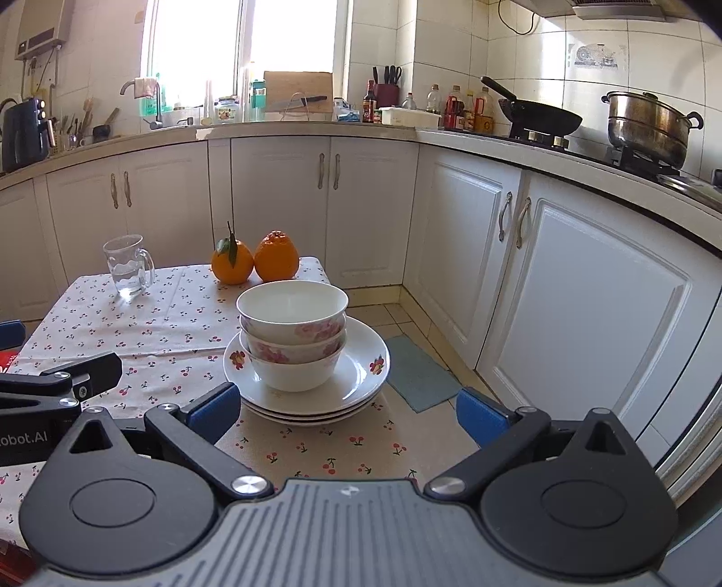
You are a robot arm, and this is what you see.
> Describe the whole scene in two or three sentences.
A kitchen with white cabinets and tiled walls surrounds a table covered in a small floral-print cloth. On the table are a stack of bowls on plates, two orange fruits and a clear glass mug. A dark gripper with blue pads reaches in from the bottom, and a pan and a steel pot sit on the stove at the upper right.
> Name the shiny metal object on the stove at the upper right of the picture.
It is a stainless steel pot with a lid.
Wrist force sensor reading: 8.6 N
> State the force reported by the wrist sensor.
The wrist sensor reports a force of 8.6 N.
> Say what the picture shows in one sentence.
The picture shows a robot gripper in front of a kitchen table set with stacked dishes, two orange fruits and a glass mug.
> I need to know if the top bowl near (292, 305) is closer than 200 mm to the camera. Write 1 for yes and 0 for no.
0
